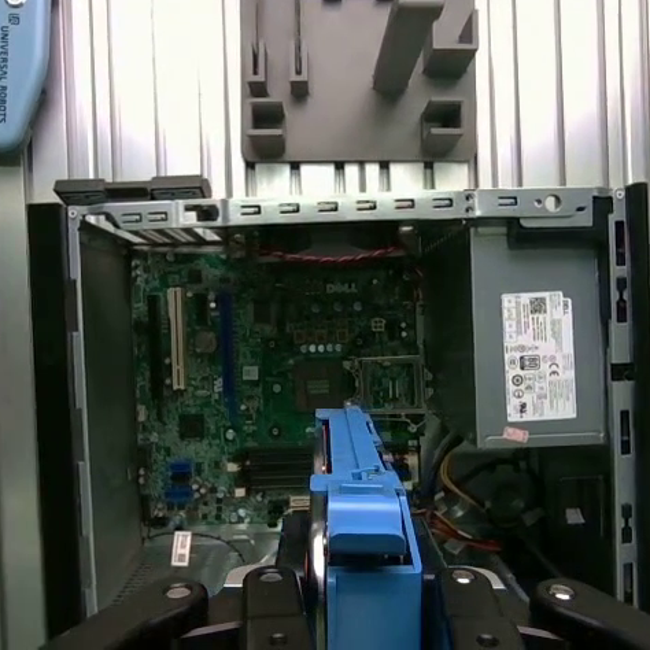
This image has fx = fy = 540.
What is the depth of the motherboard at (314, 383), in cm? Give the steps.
Actual size: about 24.4 cm
Opposite edges: (137, 390), (425, 379)
Apparent size = sqrt((425 - 137)^2 + (390 - 379)^2) = 288 px
Depth = focal length * actual size / apparent size = 540 * 24.4 / 288 = 45.8 cm
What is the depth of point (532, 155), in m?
0.485
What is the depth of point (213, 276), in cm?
46.3
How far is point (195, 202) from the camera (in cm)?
31.0
